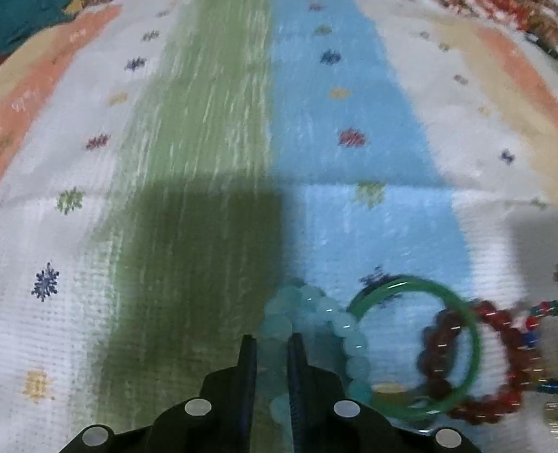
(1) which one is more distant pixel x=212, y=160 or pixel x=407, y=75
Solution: Pixel x=407, y=75, by depth.
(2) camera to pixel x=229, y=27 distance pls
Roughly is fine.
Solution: Roughly 319 mm.
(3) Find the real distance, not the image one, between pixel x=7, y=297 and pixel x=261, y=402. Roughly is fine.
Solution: Estimated: 165 mm.
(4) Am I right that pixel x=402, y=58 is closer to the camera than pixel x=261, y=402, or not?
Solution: Nope.
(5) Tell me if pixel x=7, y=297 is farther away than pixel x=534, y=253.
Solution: Nope.
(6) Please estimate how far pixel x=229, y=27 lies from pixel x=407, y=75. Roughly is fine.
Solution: About 195 mm apart.
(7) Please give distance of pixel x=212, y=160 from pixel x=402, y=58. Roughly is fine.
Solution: Close to 238 mm.
